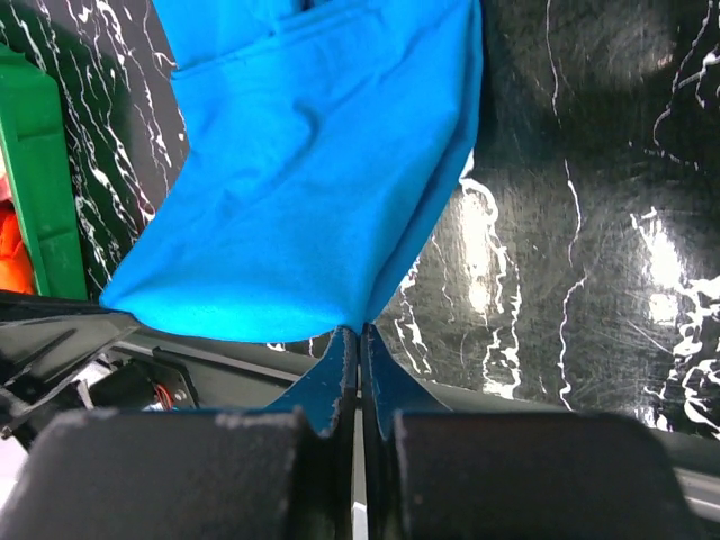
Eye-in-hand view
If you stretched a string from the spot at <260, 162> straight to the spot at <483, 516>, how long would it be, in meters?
0.272
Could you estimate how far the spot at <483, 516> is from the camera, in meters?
0.030
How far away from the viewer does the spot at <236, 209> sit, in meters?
0.270
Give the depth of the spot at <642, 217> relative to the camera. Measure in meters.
0.200
